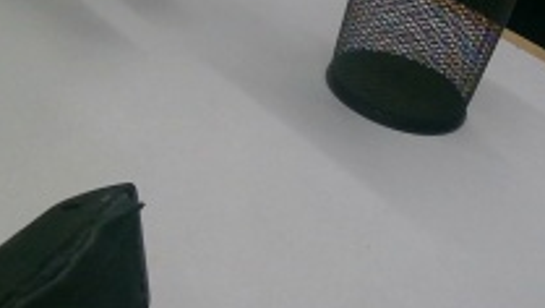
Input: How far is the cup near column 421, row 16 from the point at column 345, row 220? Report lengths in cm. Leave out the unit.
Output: 10.5
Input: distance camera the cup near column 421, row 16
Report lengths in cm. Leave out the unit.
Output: 25.7
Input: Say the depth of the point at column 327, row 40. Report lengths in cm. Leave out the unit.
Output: 36.3
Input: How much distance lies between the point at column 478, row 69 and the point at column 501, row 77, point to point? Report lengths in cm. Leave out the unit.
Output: 11.7
